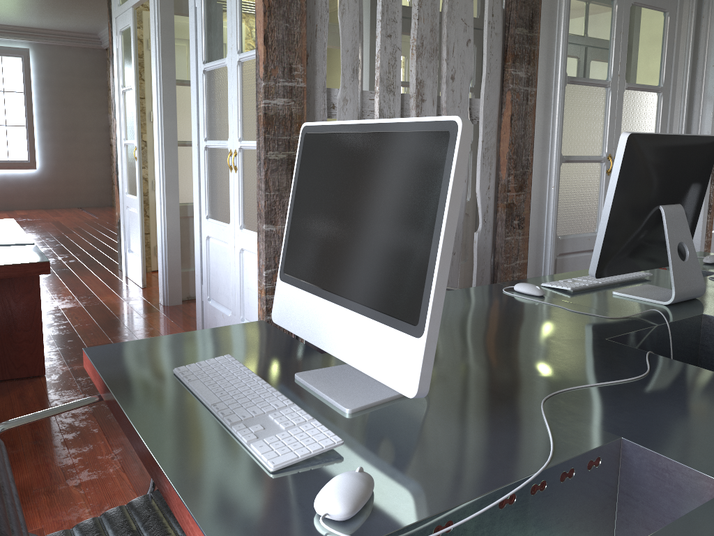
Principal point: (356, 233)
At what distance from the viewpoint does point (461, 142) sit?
881 mm

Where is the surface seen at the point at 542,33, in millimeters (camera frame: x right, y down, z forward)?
(901, -970, 2993)

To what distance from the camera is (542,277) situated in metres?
2.11

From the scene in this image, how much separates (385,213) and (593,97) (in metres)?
2.76

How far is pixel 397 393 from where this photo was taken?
3.57ft

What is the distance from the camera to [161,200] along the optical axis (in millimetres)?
4370

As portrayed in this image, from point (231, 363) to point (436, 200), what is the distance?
56 centimetres

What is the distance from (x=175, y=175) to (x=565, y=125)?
8.66 ft

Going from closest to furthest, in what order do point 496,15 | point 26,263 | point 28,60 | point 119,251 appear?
point 26,263 → point 496,15 → point 119,251 → point 28,60

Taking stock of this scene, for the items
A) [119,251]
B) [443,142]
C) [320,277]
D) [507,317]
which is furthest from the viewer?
[119,251]

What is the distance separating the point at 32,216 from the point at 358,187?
9878 millimetres

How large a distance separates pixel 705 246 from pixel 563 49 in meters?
1.81

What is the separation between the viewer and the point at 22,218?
939 cm

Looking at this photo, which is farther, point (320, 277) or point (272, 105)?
point (272, 105)

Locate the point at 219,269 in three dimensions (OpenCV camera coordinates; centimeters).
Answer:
(-79, 21, 354)

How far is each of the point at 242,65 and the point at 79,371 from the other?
5.82 ft

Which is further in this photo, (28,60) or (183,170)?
(28,60)

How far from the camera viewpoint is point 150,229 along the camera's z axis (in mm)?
5578

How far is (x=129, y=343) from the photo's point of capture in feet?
4.48

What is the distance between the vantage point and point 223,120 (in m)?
3.34

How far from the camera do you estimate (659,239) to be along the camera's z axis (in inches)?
72.6

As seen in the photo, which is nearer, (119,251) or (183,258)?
(183,258)

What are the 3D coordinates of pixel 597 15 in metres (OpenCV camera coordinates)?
(1.29, -1.17, 3.30)
